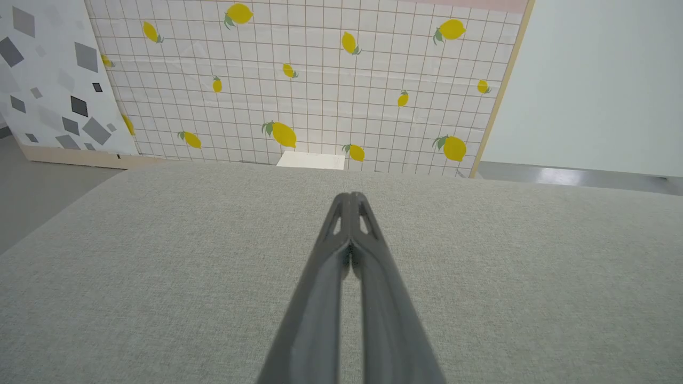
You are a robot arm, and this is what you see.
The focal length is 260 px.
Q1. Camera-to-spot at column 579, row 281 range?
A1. 23.8 centimeters

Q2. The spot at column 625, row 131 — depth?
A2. 102.0 centimeters

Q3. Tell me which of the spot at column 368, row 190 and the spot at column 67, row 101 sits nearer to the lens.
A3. the spot at column 368, row 190

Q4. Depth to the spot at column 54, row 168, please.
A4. 104.3 centimeters

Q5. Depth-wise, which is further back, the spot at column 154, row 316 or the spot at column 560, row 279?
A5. the spot at column 560, row 279

